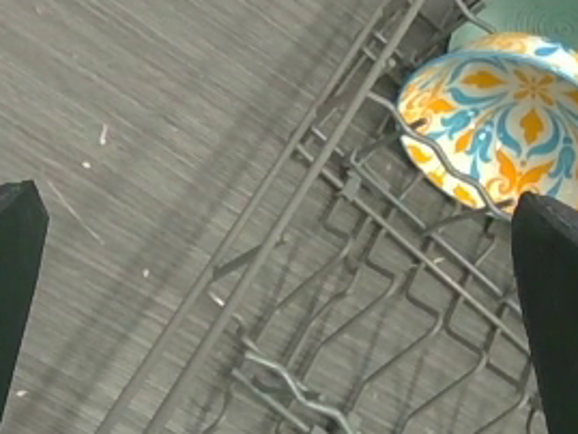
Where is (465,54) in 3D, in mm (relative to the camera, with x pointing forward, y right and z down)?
(396, 84, -78)

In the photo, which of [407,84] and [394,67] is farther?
[394,67]

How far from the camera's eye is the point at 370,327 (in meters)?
0.430

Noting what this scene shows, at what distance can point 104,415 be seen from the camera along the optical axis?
35.5 centimetres

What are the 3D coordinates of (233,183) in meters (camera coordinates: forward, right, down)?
(0.415, -0.027, -0.017)

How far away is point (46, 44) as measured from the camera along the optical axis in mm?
386

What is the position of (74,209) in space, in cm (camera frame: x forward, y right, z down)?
(37.1, -9.4, -0.4)

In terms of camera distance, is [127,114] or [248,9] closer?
[127,114]

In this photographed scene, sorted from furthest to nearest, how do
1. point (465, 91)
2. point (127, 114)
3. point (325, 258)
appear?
point (465, 91) > point (325, 258) > point (127, 114)

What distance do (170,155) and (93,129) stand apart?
0.039m

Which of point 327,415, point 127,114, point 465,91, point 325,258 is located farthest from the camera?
point 465,91

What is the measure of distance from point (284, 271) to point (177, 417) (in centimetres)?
8.7

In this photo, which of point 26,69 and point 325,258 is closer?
point 26,69

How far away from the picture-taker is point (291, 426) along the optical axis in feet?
1.290

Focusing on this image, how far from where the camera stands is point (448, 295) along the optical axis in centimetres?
46.1

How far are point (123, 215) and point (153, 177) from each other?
0.082 ft

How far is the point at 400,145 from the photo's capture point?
47.5 cm

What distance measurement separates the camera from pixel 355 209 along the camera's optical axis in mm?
447

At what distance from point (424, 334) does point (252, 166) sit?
0.124 meters

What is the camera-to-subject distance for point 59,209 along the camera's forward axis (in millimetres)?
368

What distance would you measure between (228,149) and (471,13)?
0.493 ft

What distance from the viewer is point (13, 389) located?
34.0cm

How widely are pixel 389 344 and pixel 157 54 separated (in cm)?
18.6
